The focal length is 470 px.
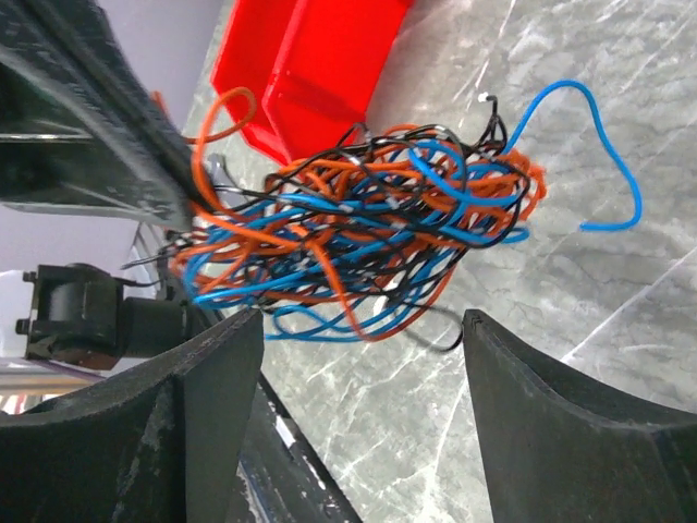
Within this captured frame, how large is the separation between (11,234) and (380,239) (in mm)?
712

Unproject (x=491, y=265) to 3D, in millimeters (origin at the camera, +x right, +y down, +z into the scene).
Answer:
(75, 2, 242)

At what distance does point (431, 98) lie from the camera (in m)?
0.297

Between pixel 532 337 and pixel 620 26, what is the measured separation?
0.149m

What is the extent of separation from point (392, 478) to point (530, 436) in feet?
0.698

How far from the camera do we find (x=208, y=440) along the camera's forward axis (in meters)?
0.104

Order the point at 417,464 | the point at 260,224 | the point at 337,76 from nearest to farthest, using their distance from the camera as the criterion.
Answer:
1. the point at 260,224
2. the point at 417,464
3. the point at 337,76

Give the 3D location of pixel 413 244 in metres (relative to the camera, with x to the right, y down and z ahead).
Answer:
(0.019, -0.005, 0.139)

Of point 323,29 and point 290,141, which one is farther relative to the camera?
point 290,141

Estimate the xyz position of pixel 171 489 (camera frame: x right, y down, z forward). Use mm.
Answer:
(-31, 41, 86)

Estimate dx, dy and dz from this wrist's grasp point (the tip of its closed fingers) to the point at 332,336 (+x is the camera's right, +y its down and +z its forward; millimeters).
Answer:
(-15, 35, 185)

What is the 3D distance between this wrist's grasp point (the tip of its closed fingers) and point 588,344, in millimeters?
111

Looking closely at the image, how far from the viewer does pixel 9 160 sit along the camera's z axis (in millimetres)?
156

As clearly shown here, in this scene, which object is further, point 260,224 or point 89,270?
point 89,270

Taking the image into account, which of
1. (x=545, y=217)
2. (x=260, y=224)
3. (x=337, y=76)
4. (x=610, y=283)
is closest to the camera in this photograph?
(x=260, y=224)

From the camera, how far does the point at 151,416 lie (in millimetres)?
79

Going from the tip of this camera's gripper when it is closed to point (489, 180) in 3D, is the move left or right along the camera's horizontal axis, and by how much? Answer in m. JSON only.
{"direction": "right", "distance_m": 0.040}

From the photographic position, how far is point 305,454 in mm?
338

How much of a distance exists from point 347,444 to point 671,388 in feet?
0.640

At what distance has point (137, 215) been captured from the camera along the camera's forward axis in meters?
0.139

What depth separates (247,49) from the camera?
0.377 meters

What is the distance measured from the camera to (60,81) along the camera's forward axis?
0.123 m

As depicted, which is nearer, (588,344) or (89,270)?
(588,344)

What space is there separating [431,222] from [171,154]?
0.074m

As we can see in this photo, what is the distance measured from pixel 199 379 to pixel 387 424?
204mm

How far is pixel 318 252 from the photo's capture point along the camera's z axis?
129 mm

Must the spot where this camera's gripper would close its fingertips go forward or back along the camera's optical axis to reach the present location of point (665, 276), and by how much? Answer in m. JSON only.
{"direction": "forward", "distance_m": 0.028}
